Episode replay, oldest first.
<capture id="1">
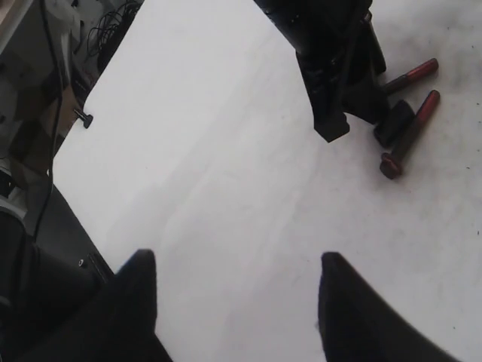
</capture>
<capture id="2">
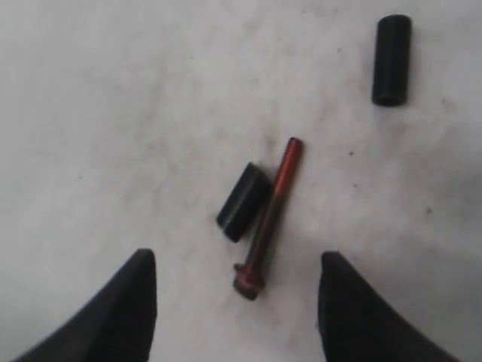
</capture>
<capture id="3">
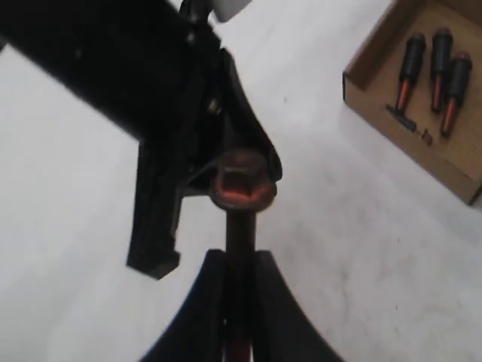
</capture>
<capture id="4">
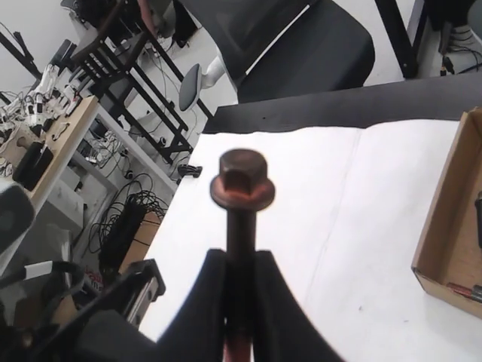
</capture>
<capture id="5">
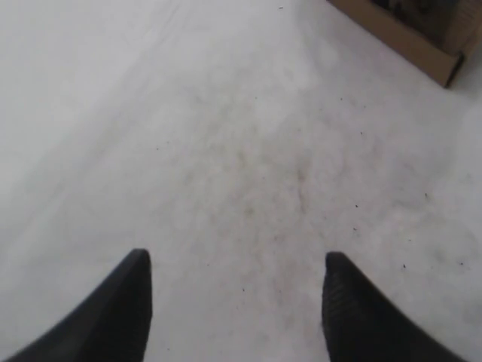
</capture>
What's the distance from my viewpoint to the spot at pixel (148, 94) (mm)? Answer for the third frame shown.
It's 178 millimetres away.
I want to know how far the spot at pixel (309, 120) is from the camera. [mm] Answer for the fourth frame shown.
Roughly 580 millimetres from the viewpoint.
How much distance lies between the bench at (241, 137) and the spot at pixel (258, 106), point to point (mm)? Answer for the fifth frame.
About 30 millimetres apart.
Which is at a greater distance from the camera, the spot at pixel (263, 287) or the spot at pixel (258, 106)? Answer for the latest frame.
The spot at pixel (258, 106).
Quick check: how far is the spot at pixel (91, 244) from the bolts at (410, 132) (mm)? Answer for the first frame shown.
Straight line: 400 millimetres.
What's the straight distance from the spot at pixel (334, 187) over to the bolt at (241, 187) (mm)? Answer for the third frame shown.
Around 277 millimetres.
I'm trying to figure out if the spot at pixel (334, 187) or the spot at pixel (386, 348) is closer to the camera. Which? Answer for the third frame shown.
The spot at pixel (386, 348) sits closer.
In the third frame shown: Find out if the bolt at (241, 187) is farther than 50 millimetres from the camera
Yes
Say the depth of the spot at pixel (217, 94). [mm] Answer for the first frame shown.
Its depth is about 478 millimetres.
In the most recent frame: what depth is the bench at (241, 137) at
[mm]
Approximately 310 millimetres.
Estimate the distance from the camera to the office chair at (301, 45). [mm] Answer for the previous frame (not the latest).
1129 millimetres or so.
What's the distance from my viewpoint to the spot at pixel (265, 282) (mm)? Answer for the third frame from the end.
Approximately 98 millimetres.
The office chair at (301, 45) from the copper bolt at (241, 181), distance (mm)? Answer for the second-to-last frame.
roughly 1106 millimetres
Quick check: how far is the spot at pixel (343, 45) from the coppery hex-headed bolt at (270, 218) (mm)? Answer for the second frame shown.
Somewhere around 103 millimetres.
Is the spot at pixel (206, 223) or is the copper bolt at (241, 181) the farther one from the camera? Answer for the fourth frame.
The spot at pixel (206, 223) is the more distant one.
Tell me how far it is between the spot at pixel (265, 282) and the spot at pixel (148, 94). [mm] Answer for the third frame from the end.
~116 millimetres
